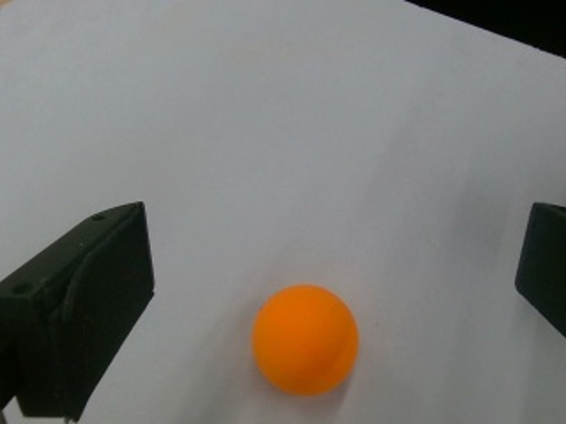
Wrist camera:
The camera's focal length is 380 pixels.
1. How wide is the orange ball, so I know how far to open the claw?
3.8cm
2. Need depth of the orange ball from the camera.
12.9cm
